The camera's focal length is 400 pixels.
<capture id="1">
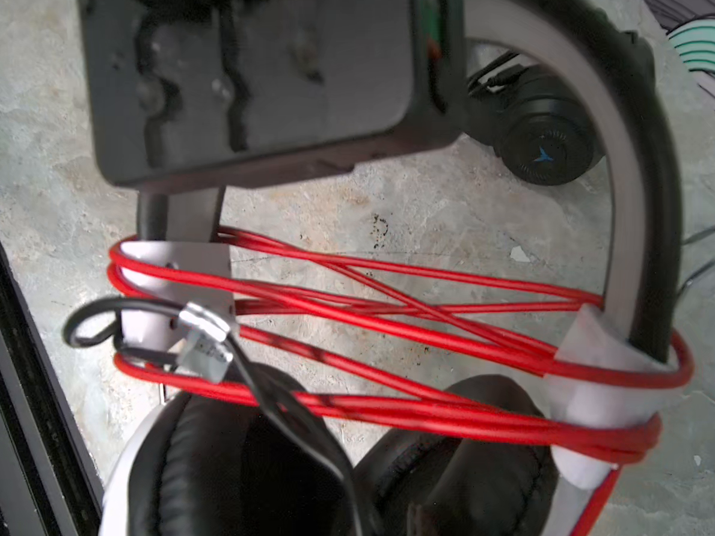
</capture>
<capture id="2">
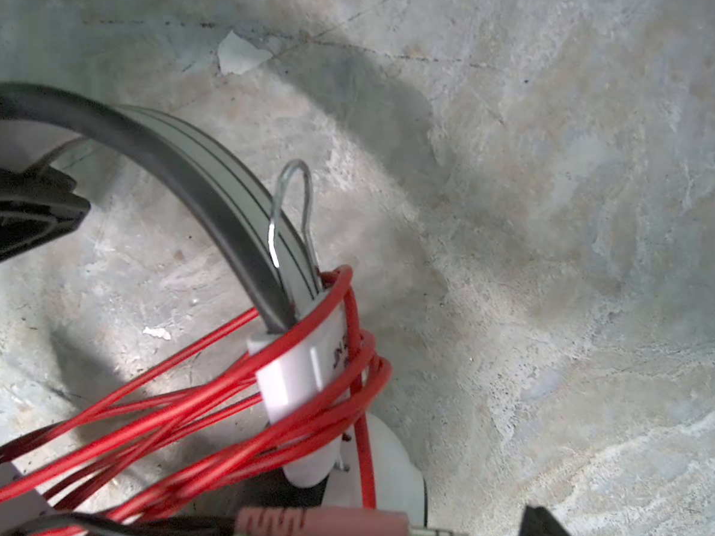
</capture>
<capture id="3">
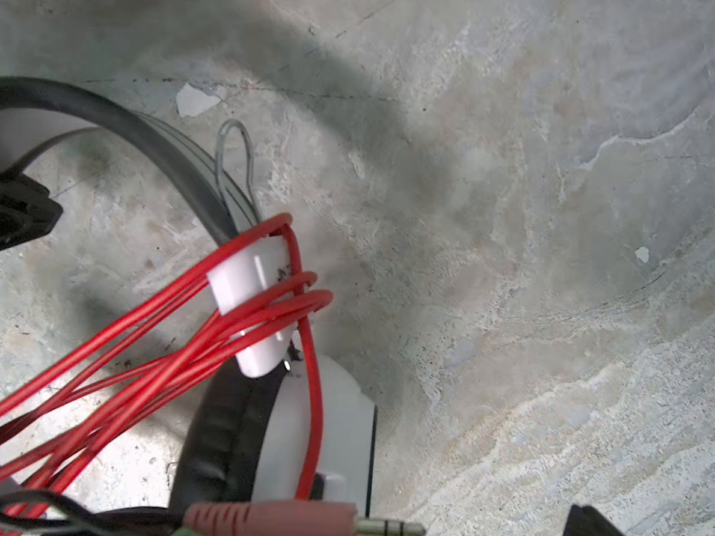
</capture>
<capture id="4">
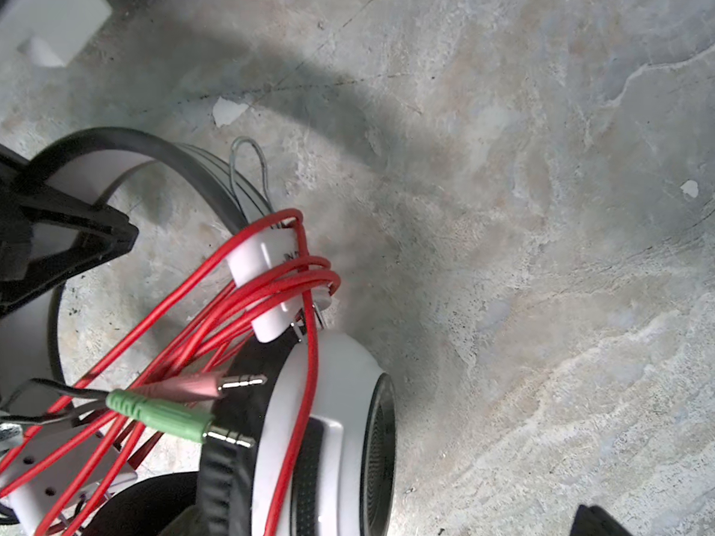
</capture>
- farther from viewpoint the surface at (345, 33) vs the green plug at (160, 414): the surface at (345, 33)
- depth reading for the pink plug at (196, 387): 14 cm
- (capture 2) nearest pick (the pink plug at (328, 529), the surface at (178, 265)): the pink plug at (328, 529)
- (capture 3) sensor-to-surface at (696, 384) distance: 21 cm
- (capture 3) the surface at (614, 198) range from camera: 21 cm
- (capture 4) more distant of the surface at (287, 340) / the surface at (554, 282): the surface at (554, 282)
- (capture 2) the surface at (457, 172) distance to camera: 17 cm
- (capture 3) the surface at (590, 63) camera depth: 21 cm
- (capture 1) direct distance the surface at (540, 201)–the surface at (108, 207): 40 cm
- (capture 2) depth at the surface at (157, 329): 18 cm
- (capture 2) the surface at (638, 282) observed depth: 17 cm
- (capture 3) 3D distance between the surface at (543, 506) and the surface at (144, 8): 32 cm
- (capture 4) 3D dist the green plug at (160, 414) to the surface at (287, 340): 5 cm
